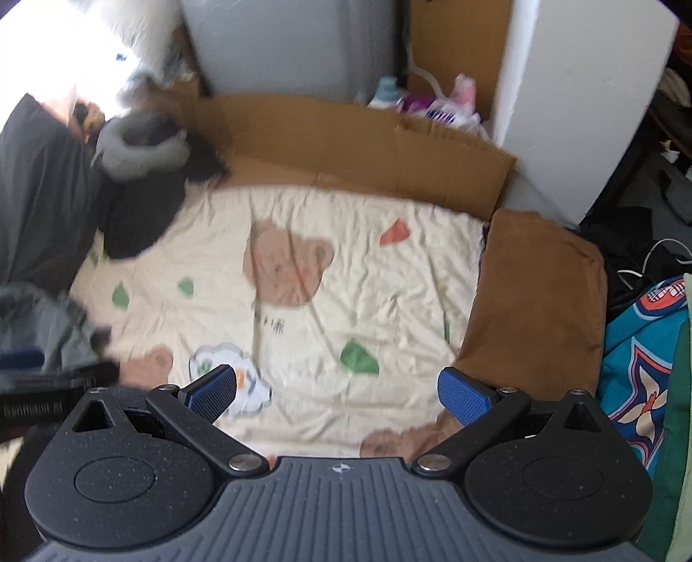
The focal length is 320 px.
depth from camera for the point at 603,342
=> Around 44.3 cm.
In terms of depth, which comes first from the camera: the point at 557,342 or the point at 171,179?
=> The point at 557,342, I think.
What distance is the point at 424,76 from the camera at?
=> Close to 67.2 cm.
Need the closer of the point at 480,112 and the point at 423,387 to the camera.
=> Closer: the point at 423,387
How much distance separates the camera from the point at 513,142?
=> Estimated at 49.9 cm.
